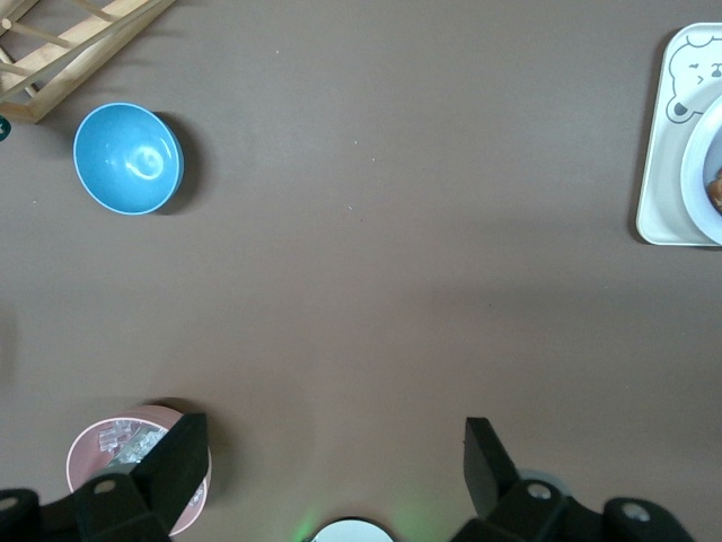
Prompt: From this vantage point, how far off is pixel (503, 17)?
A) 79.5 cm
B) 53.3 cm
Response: B) 53.3 cm

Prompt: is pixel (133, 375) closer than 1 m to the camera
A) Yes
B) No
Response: A) Yes

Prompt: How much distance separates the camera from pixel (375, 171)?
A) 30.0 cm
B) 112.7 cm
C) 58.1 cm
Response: C) 58.1 cm

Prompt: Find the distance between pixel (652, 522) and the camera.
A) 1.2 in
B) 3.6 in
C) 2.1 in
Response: B) 3.6 in

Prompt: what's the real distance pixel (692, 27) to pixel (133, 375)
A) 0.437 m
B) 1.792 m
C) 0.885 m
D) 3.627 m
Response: C) 0.885 m

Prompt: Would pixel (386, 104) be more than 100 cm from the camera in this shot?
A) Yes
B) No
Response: B) No

